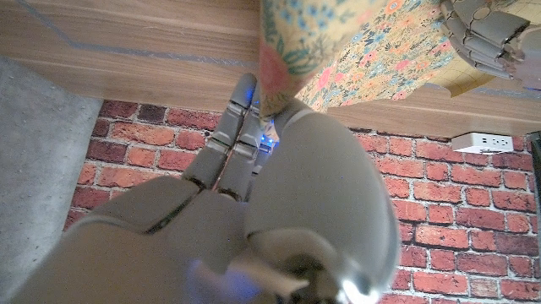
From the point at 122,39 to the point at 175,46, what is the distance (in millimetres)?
98

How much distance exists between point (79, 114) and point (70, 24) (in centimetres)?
40.0

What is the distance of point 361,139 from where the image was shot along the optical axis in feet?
2.169

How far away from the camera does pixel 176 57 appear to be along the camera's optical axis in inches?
15.56

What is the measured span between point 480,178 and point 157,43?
3.415 feet

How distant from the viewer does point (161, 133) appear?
2.032 ft

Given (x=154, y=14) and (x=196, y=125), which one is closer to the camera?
(x=154, y=14)

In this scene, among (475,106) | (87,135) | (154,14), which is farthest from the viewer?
(87,135)

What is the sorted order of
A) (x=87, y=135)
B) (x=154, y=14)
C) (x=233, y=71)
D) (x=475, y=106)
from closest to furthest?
(x=154, y=14) → (x=233, y=71) → (x=475, y=106) → (x=87, y=135)

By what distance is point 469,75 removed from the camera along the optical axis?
1.104 feet

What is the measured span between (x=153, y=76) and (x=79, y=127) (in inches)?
15.43

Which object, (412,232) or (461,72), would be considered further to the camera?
(412,232)

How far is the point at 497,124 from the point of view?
545mm

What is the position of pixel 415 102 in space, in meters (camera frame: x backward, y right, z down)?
(-0.477, 0.359, -0.131)

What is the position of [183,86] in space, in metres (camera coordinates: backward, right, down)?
(-0.500, -0.242, -0.177)

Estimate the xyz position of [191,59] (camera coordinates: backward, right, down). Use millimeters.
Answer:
(-396, -174, -193)

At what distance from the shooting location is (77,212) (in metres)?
0.561

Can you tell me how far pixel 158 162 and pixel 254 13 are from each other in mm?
514

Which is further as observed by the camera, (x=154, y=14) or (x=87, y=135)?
(x=87, y=135)

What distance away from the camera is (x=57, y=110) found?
56.0cm

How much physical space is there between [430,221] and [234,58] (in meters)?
0.759

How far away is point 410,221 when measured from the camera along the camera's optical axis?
2.058 ft

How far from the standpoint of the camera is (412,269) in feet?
1.980
